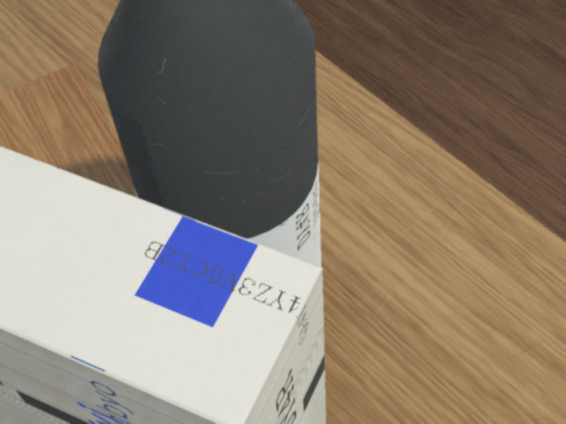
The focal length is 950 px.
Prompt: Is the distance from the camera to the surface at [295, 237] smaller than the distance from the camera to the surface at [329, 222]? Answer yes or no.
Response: yes

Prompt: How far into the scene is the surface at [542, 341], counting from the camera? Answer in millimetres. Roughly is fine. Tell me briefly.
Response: 559 millimeters or so.

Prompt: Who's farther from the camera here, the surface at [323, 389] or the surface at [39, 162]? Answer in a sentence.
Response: The surface at [323, 389] is deeper.

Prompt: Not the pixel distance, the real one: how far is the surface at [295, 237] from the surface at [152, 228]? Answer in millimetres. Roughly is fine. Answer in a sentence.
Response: It's about 181 millimeters.

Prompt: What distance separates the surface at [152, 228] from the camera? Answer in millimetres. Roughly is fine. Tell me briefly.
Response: Close to 271 millimeters.

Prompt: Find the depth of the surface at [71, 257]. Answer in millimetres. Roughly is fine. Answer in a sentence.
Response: It's roughly 267 millimeters from the lens.

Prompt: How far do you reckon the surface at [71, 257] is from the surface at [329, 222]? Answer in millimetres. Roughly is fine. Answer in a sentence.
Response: I get 356 millimeters.

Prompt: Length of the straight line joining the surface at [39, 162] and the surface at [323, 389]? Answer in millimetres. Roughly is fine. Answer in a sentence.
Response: It comes to 126 millimeters.

